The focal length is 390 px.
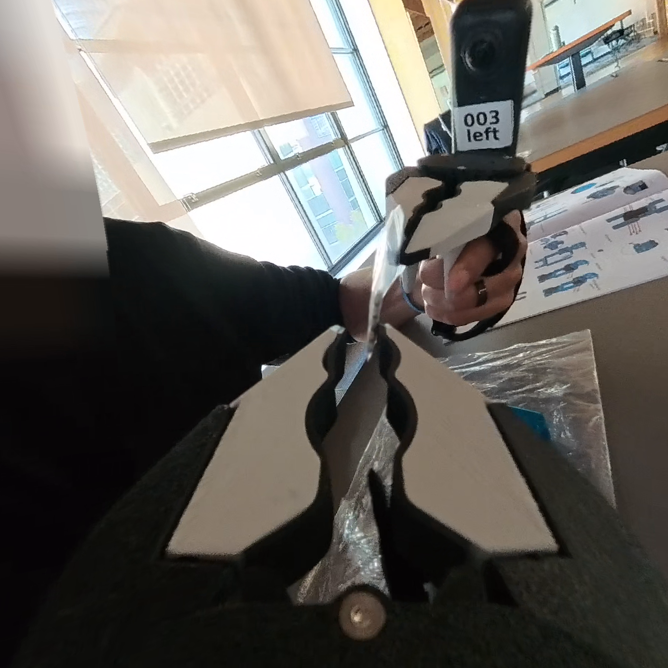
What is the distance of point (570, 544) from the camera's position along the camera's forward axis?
0.189 feet

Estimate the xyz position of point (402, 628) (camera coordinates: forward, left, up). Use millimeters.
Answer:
(46, -9, -38)

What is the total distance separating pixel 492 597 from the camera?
0.055 metres

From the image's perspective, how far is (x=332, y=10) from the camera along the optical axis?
4.337 metres

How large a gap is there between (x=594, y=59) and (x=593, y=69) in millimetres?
99

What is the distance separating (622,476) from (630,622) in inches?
7.34

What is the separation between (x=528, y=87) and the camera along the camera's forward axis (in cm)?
499.1

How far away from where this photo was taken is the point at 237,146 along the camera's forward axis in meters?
2.699

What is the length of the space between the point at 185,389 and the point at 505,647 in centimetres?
37.7

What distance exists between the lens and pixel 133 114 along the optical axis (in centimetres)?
189.7

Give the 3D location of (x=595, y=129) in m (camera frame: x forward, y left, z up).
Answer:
(0.994, -0.675, 0.519)

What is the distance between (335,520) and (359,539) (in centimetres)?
3.0

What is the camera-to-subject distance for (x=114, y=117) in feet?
5.946

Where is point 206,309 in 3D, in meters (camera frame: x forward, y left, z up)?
(0.427, 0.132, 0.022)

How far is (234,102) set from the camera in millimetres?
2426

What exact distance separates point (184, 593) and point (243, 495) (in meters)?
0.018

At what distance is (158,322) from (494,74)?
0.333 m

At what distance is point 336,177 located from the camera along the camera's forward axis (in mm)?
3697
